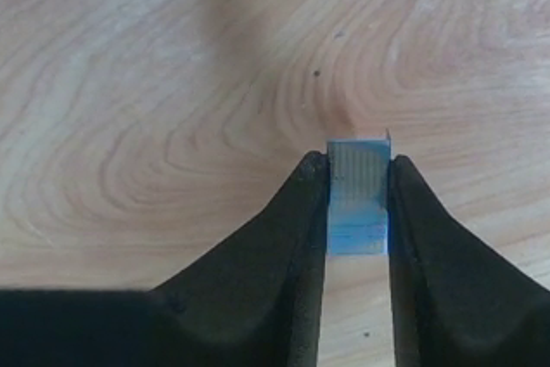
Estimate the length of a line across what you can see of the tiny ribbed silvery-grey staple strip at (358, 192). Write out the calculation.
Actual size ≈ 2.3 cm
Edges: (358, 141), (358, 253)
Size in pixels = 253 - 141 = 112 px
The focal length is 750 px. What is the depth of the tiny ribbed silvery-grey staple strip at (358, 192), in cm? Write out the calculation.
Depth = focal length · actual size / size in pixels = 750 · 2.3 / 112 = 15.4 cm
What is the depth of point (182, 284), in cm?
8.3
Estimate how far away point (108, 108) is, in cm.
16.4
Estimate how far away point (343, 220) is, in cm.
14.2
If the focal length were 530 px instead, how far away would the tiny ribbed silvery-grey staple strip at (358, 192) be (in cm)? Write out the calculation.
Depth = focal length · actual size / size in pixels = 530 · 2.3 / 112 = 10.9 cm
